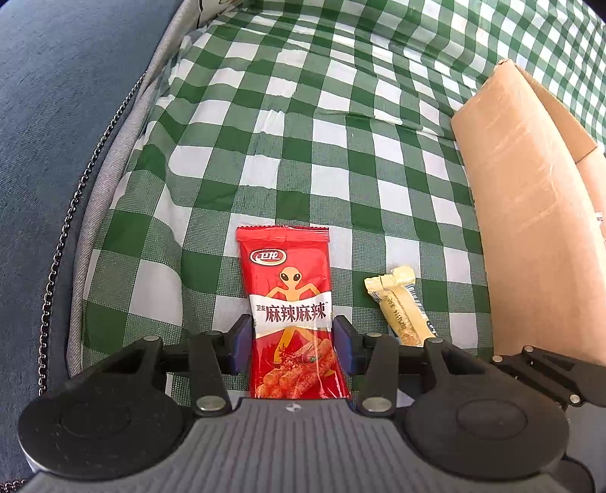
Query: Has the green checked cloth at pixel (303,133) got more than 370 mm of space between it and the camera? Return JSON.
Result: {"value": false}
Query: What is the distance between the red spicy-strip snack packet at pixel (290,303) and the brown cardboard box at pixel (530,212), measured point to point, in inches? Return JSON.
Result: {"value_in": 8.5}
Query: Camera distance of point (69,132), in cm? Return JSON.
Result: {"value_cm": 11.4}
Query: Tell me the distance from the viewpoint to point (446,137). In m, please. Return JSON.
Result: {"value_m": 0.291}
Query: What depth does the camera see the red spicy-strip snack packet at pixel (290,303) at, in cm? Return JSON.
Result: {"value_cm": 15.6}
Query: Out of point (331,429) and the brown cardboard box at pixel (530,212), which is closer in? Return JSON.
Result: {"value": "point (331,429)"}
